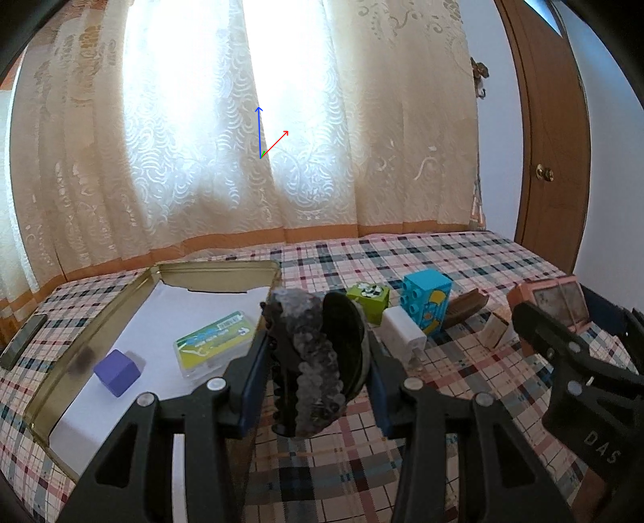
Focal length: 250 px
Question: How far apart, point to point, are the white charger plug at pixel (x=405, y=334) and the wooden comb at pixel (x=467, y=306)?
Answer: 0.119 metres

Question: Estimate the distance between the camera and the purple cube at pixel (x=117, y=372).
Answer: 0.157 metres

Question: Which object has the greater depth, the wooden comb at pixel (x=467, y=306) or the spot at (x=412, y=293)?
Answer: The wooden comb at pixel (x=467, y=306)

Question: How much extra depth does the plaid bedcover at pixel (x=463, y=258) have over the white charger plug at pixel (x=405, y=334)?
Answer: 0.203 metres

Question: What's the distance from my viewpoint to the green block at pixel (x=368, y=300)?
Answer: 0.250 metres

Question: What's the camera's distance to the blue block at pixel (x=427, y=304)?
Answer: 0.207 metres

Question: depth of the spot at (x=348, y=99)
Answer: 0.364 metres

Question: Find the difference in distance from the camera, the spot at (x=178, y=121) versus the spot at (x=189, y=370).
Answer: 0.174 metres

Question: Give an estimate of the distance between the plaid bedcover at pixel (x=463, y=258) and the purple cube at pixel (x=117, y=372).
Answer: 0.525 metres

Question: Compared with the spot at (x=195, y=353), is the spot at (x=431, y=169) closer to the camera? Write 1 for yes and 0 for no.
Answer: 0

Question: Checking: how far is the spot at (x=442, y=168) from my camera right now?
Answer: 0.438 metres

